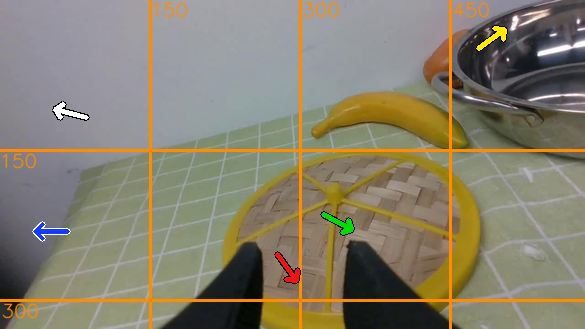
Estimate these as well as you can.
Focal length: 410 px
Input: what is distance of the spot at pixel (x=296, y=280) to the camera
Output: 30.6 cm
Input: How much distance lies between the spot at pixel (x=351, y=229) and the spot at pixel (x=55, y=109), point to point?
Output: 42.8 cm
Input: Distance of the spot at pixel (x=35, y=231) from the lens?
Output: 63.7 cm
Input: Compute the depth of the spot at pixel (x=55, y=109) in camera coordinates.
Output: 53.2 cm
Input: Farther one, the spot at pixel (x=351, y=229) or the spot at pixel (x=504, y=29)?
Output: The spot at pixel (x=504, y=29)
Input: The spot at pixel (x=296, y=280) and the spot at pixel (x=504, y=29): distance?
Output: 39.5 cm
